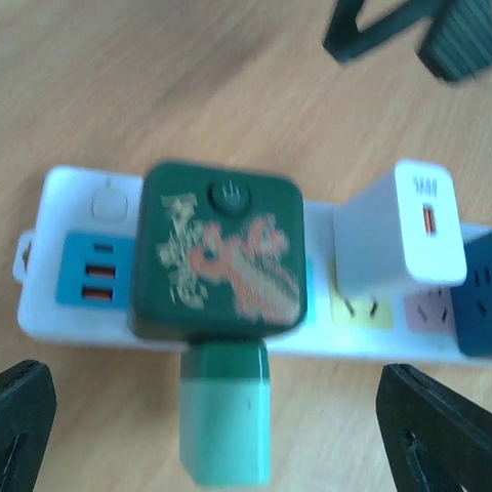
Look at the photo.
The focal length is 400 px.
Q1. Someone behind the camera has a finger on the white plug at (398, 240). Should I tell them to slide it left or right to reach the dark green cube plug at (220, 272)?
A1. left

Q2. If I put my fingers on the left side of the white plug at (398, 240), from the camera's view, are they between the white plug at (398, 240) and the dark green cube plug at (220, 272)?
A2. yes

